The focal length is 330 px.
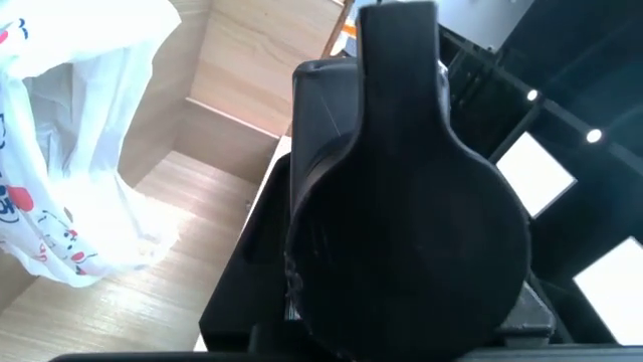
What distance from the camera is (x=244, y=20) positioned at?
0.683m

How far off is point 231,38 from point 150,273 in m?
0.496

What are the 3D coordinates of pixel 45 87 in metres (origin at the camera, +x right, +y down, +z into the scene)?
(-0.276, -0.092, 0.325)

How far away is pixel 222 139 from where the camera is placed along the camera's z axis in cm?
79.2

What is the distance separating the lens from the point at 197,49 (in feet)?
2.297

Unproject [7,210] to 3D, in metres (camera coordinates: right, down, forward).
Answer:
(-0.256, 0.026, 0.264)

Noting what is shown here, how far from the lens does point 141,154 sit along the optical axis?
66.3cm

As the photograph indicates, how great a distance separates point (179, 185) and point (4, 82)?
564mm

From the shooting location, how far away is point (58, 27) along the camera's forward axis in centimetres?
22.1

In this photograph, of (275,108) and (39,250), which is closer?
(39,250)

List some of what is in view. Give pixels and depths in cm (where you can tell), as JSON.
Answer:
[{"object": "package", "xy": [316, 115]}, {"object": "bag", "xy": [69, 151], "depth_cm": 39.6}]

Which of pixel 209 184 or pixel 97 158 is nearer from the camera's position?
pixel 97 158

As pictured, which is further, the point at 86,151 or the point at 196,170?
the point at 196,170

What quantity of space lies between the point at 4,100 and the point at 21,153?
43 millimetres

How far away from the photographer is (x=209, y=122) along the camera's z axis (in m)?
0.772

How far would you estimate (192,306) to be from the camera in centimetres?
52.7

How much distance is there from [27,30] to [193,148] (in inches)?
23.93

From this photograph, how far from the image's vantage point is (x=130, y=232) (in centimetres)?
44.6
